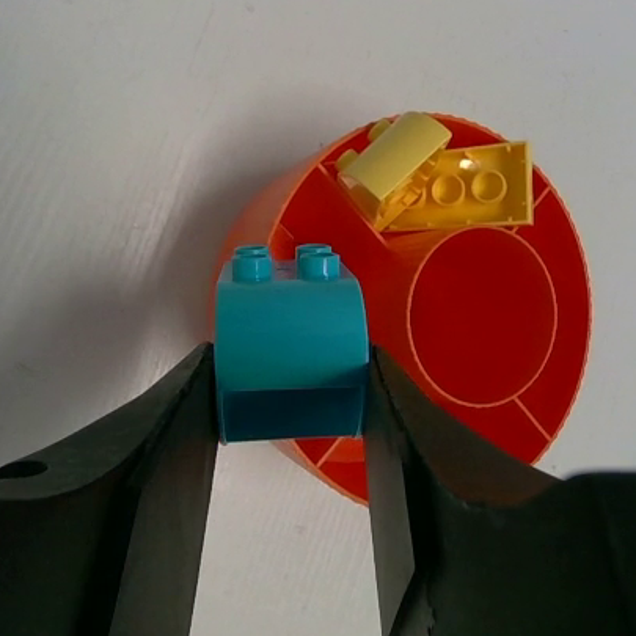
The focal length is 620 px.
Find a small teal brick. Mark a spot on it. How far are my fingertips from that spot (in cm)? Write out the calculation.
Where the fingertips would meet: pixel (293, 358), depth ≈ 14.9 cm
Small teal brick: pixel (289, 319), depth ≈ 12.9 cm
Ahead = object depth − fingertip depth = 12.9 − 14.9 = -2.0 cm
Right of the fingertips ≈ 0.0 cm
Down from the fingertips ≈ -1.0 cm
Straight-line distance = √(ahead² + right² + down²) = √((-2.0)² + 0.0² + (-1.0)²) = 2.2 cm
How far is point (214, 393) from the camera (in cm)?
13.1
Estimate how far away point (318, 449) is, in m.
0.21
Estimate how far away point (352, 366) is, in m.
0.13
